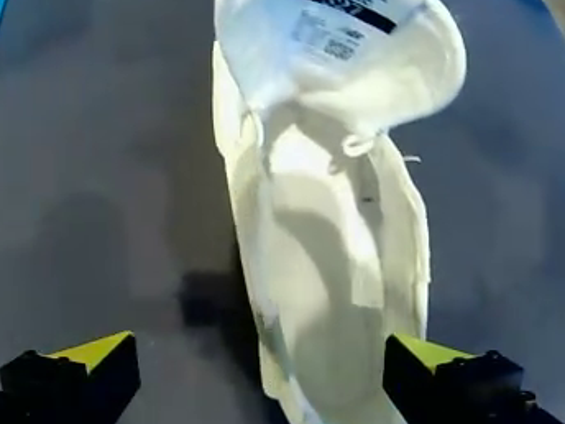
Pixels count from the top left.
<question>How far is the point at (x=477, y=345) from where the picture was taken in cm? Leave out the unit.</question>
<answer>21.7</answer>
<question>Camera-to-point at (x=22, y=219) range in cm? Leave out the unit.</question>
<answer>23.3</answer>
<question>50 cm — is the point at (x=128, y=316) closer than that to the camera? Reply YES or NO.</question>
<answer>YES</answer>
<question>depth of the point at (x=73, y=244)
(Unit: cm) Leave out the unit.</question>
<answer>23.0</answer>
